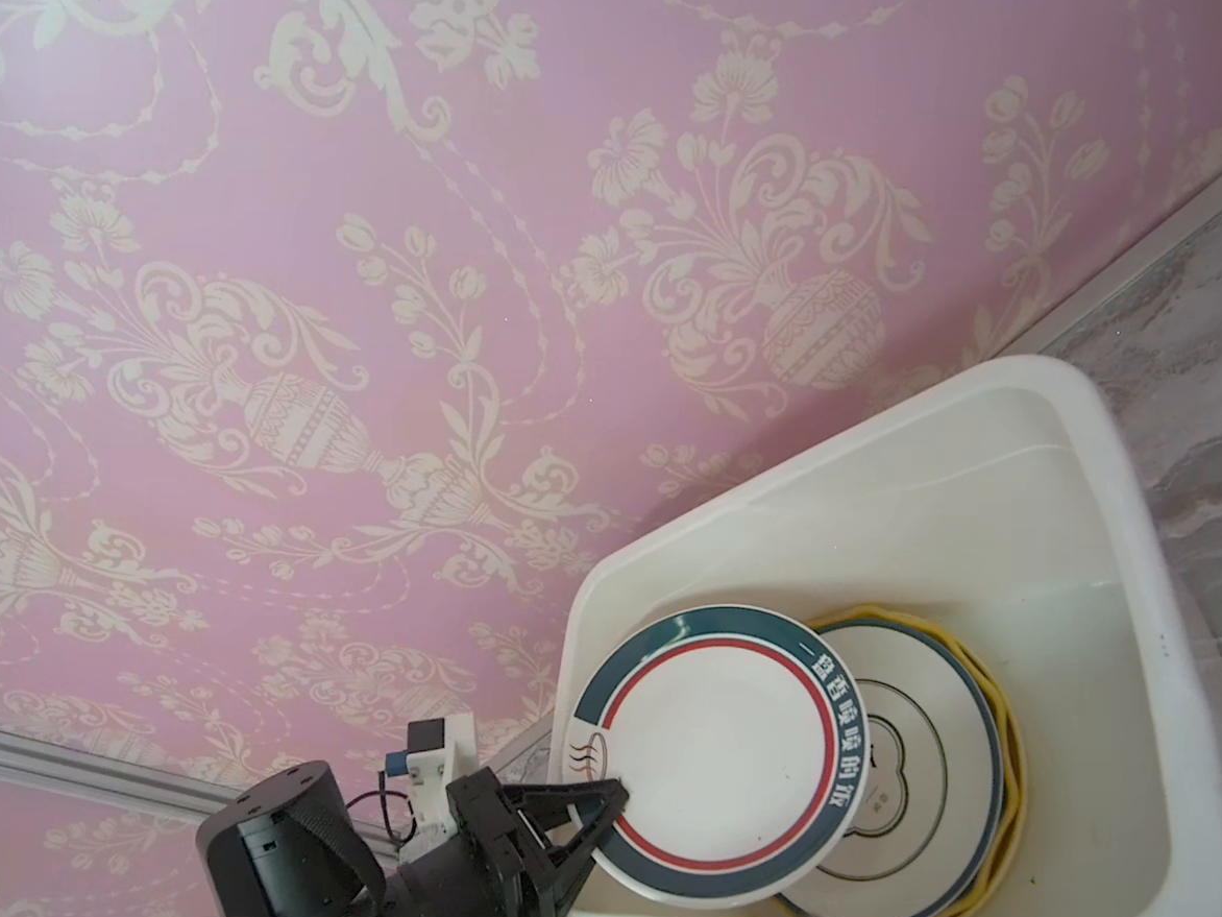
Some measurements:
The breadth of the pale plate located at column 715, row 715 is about 5.5 in.
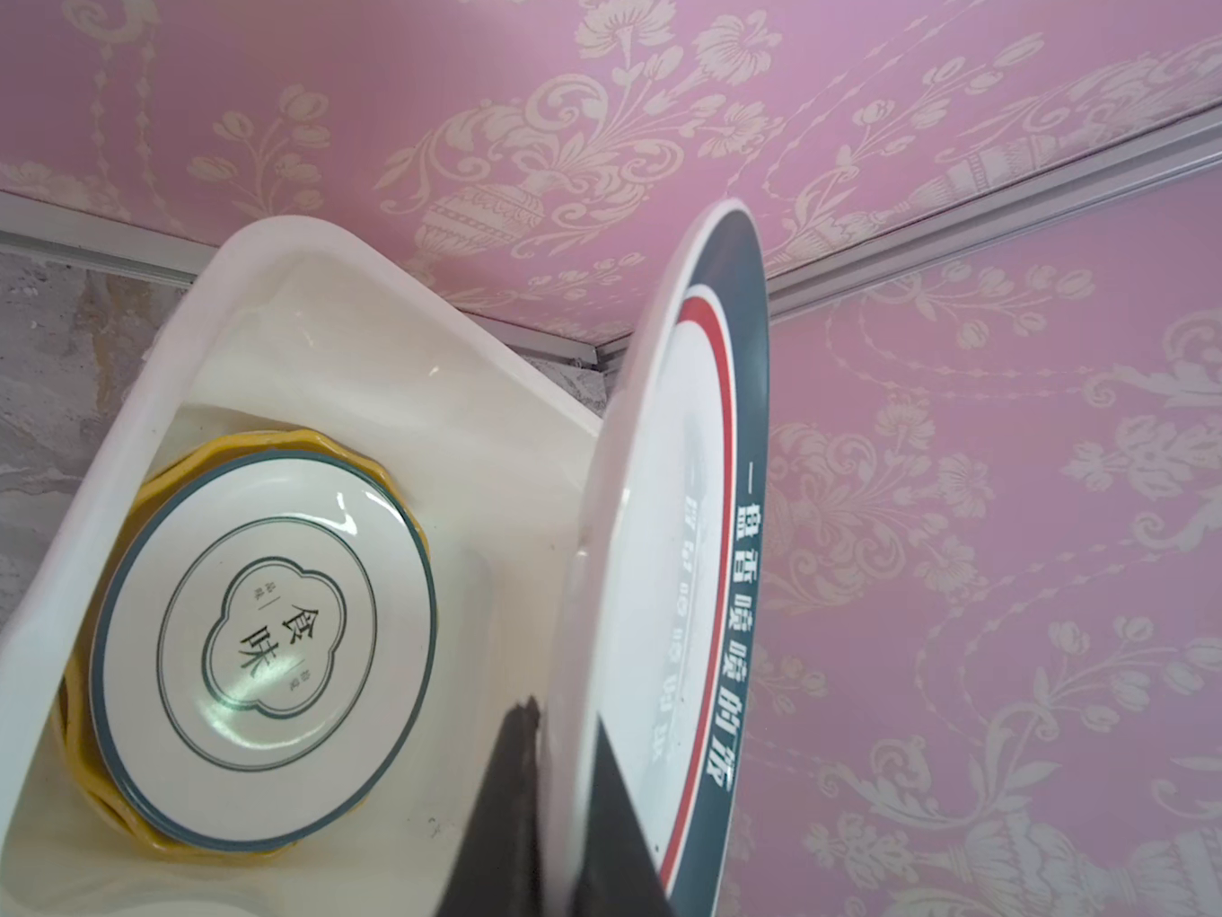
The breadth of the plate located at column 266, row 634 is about 6.8 in.
